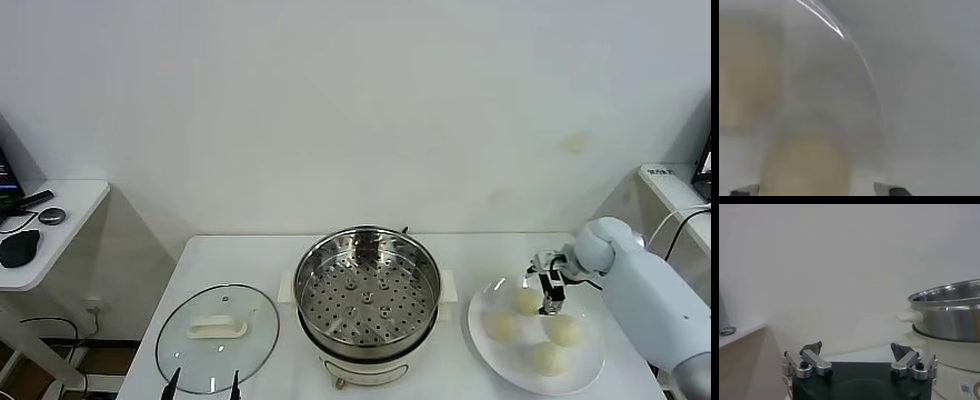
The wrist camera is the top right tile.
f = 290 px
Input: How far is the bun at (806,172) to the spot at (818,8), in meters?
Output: I get 0.145 m.
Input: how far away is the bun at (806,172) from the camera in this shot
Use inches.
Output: About 9.9 in.
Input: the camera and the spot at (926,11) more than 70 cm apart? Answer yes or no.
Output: no
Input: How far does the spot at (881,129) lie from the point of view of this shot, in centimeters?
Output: Around 29.2 cm.
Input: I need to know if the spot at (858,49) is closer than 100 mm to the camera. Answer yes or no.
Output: no
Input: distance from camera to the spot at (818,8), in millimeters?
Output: Roughly 265 mm.
